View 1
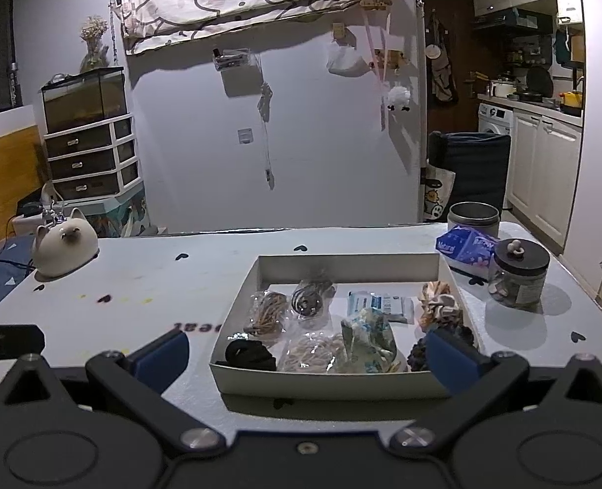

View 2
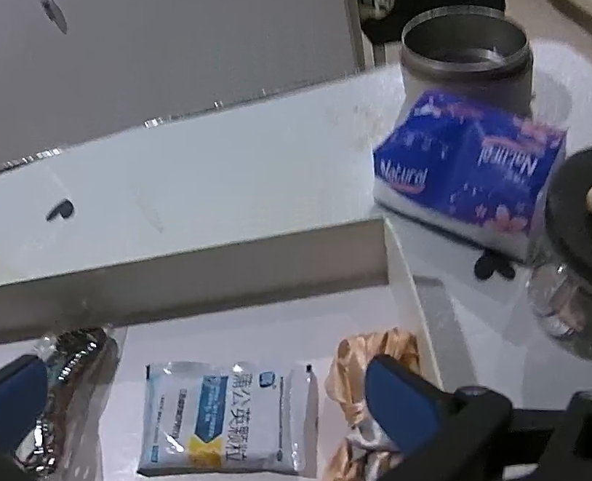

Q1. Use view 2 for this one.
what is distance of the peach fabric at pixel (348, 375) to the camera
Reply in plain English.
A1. Maybe 0.28 metres.

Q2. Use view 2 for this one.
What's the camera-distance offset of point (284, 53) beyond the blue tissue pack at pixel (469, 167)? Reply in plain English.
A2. It's 0.81 metres deeper.

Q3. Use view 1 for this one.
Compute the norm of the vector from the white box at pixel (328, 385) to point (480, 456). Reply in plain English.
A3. Estimated: 0.37 metres.

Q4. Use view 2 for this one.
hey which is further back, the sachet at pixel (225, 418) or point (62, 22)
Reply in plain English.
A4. It's point (62, 22).

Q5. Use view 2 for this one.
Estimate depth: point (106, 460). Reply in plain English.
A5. It's about 0.29 metres away.

